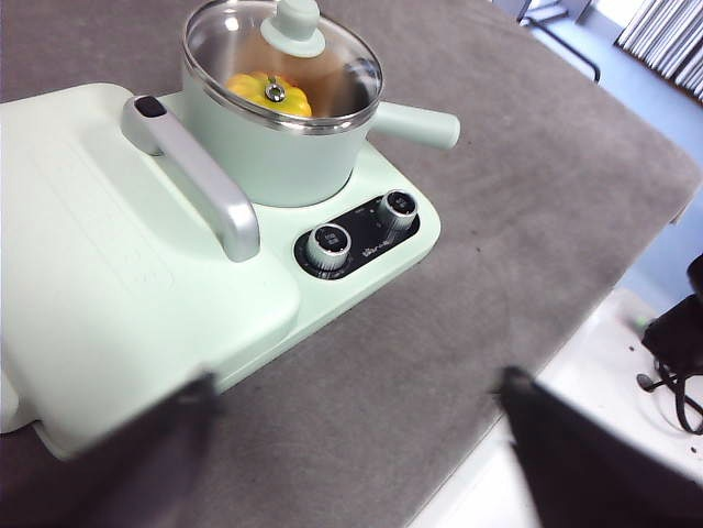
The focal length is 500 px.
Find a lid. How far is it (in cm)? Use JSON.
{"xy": [283, 88], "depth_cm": 36.4}
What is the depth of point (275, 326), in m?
0.320
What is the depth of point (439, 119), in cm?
44.9
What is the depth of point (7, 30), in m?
0.522
